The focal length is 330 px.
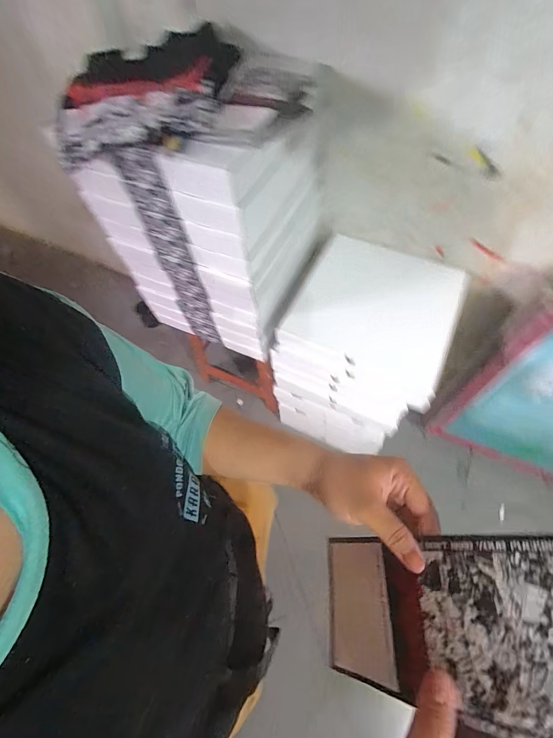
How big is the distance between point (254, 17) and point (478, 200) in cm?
53.0

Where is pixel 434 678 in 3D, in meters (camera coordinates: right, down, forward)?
(0.095, 0.185, 0.199)

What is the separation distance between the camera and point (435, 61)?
1.825 feet

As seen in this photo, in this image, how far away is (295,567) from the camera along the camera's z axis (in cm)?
110.6

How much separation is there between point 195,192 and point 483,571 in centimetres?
55.6

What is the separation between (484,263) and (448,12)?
18.93 inches

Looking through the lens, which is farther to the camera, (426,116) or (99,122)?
(426,116)

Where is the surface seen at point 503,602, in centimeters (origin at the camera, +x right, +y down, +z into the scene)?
(13.0, 13.4, 19.1)

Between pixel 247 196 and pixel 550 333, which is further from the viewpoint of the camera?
pixel 550 333

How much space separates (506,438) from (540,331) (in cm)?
46.2

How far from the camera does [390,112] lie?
24.93 inches

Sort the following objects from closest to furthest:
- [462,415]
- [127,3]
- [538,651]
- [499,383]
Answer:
[538,651] < [127,3] < [499,383] < [462,415]

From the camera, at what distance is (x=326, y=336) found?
105.5 cm

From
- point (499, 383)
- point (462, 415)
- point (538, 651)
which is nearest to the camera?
point (538, 651)

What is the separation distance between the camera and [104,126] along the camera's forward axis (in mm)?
503

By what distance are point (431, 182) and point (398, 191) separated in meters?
0.072

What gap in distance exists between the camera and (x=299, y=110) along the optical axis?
20.26 inches

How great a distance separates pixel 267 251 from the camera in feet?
2.280

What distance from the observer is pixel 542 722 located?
0.546ft

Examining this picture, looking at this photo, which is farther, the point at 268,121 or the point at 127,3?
the point at 127,3

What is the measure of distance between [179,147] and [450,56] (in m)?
0.444

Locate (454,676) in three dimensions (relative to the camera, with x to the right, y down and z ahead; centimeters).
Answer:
(10.5, 18.2, 19.8)

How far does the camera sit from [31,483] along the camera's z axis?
16.0 centimetres
